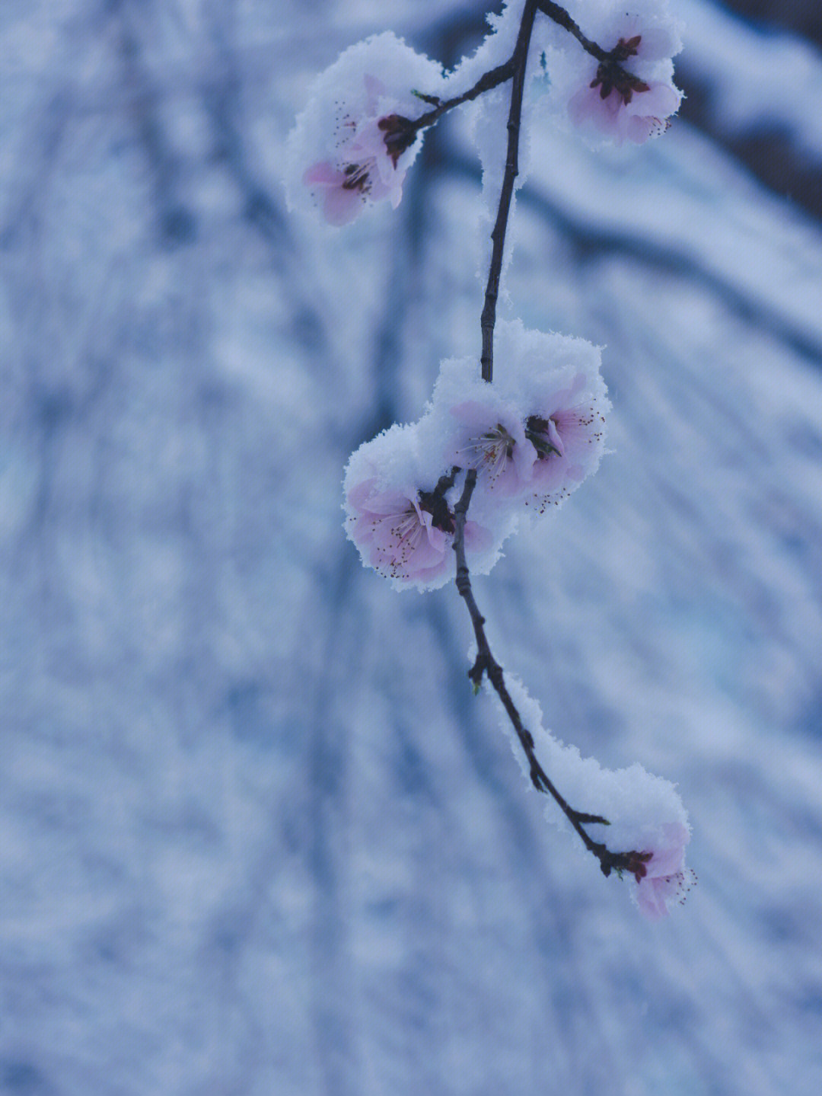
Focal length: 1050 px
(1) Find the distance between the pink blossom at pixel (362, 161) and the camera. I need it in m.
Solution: Somewhere near 0.268 metres.
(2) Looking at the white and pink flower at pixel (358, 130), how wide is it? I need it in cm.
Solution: Close to 3.0 centimetres.
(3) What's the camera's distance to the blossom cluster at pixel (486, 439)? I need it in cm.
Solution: Somewhere near 24.3 centimetres.
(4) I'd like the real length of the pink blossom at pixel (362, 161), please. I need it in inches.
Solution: That's around 1.5 inches.
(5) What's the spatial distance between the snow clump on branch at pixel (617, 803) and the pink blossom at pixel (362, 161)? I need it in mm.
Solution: 174 millimetres
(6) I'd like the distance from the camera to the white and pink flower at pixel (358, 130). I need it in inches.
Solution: Depth: 10.2 inches.
